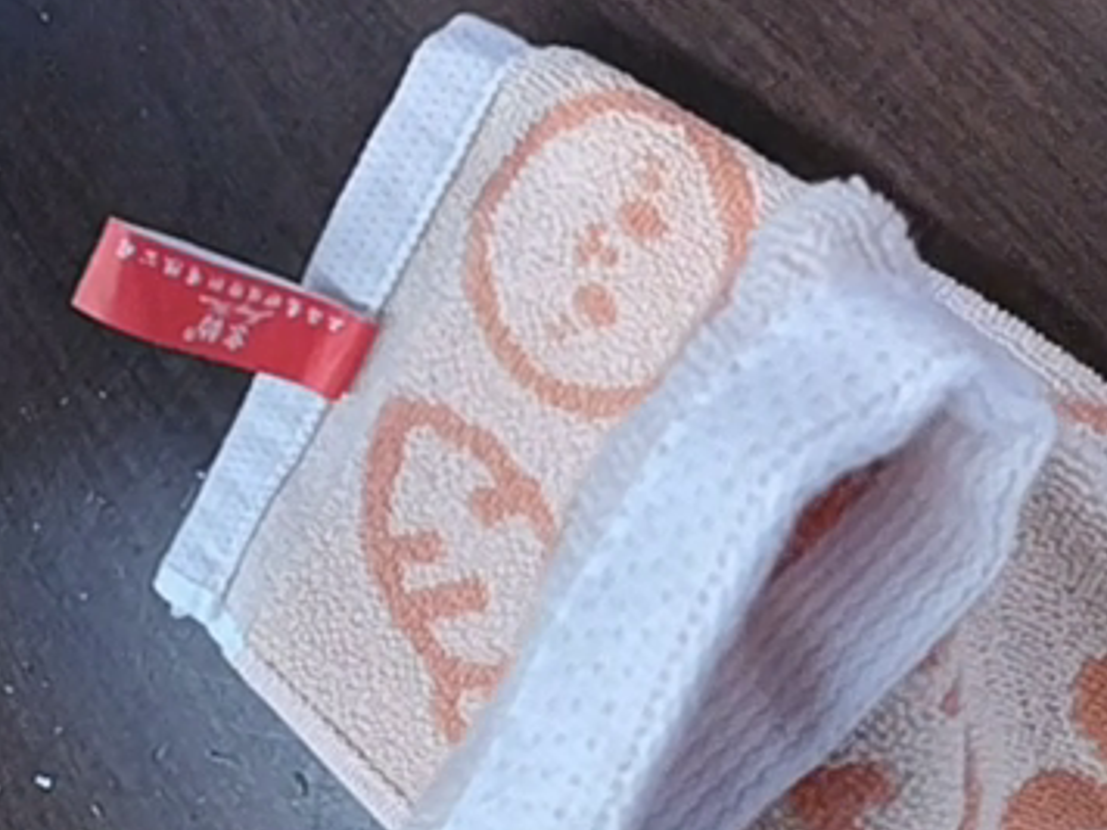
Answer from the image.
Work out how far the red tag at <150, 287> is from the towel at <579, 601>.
10 cm
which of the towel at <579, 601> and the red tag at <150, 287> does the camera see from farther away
the red tag
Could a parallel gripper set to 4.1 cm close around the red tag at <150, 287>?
yes
